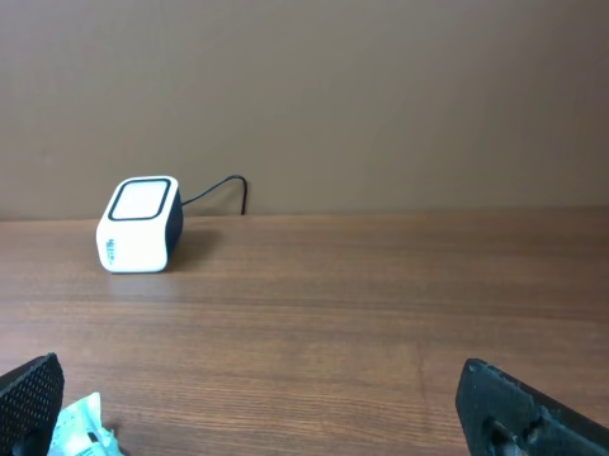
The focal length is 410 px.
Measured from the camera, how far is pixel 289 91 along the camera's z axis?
0.558 metres

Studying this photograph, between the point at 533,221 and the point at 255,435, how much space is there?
0.472m

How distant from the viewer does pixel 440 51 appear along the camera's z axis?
52.9 centimetres

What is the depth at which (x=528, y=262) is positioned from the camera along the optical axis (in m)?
0.488

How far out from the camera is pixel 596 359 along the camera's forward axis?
0.354 meters

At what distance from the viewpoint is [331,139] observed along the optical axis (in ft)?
1.922

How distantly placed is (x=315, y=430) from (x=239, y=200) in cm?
40.5

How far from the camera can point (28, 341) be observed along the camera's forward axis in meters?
0.383

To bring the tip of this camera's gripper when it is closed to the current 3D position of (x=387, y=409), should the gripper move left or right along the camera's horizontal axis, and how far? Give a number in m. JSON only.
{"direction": "right", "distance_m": 0.071}

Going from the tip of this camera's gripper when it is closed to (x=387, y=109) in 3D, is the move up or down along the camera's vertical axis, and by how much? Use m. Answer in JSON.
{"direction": "up", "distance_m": 0.193}

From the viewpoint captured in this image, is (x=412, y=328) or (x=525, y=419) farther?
(x=412, y=328)

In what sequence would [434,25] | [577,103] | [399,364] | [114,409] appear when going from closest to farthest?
1. [114,409]
2. [399,364]
3. [434,25]
4. [577,103]

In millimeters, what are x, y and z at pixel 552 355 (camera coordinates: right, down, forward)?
(201, 104, 358)

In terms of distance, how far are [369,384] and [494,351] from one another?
0.371 feet

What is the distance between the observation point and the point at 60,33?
0.529 metres

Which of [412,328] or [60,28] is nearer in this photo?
[412,328]

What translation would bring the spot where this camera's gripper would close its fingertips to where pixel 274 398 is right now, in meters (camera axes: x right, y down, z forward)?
(-0.013, 0.098, 0.225)

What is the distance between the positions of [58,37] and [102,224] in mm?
280

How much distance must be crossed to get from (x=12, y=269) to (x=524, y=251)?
0.652m

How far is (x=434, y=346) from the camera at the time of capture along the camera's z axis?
0.370m

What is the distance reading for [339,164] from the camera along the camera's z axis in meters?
0.603

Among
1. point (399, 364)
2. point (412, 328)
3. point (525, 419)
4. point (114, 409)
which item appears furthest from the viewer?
point (412, 328)

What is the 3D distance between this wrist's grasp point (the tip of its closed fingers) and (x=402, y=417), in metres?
0.247

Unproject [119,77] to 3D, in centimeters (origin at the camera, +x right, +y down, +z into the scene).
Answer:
(-26.2, -21.3, 55.6)

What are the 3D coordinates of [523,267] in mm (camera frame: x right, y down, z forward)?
(238, 44, 478)

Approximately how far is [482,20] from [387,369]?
42.5cm

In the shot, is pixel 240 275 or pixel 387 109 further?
pixel 387 109
